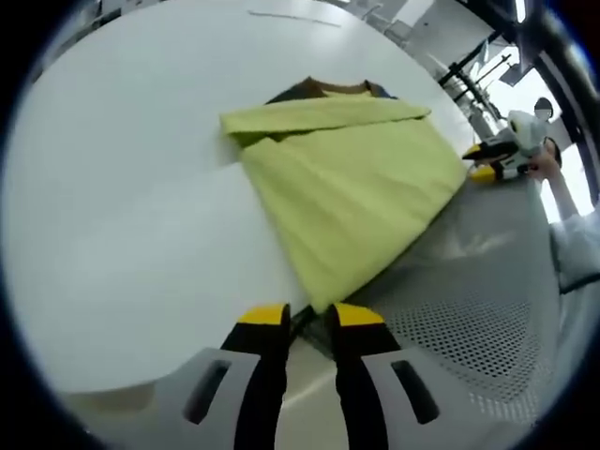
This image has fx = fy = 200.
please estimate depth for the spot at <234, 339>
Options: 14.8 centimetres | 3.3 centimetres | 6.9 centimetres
6.9 centimetres
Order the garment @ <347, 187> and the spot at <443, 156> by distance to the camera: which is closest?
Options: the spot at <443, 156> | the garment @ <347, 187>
the garment @ <347, 187>
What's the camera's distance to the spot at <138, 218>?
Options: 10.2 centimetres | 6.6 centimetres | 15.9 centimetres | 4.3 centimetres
10.2 centimetres
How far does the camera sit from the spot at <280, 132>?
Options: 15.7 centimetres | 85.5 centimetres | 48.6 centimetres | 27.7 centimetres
15.7 centimetres
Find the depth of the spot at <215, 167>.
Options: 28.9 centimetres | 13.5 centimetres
13.5 centimetres
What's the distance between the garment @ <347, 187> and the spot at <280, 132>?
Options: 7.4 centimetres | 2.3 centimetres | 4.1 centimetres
7.4 centimetres
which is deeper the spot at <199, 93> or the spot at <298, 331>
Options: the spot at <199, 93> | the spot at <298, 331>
the spot at <199, 93>
